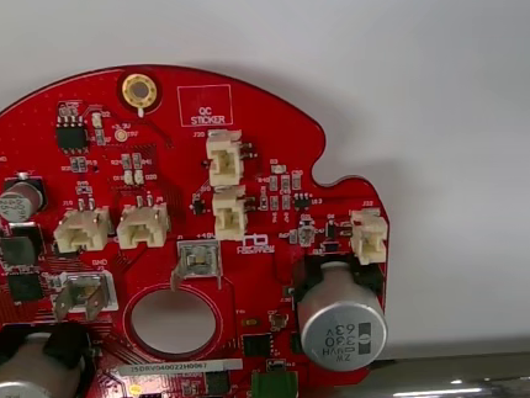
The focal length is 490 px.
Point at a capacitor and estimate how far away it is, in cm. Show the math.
Pixel: (337, 323)
Edge pixels: (305, 353), (371, 290)
Apparent size = √((371 - 305)² + (353 - 290)²) = 91 px
Real size ≈ 2.0 cm
Depth = focal length · real size / apparent size = 490 · 2.0 / 91 = 10.8 cm
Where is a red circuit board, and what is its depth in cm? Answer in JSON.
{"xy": [279, 150], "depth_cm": 10.1}
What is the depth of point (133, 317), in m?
0.12
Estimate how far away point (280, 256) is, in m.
0.11
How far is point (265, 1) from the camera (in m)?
0.10
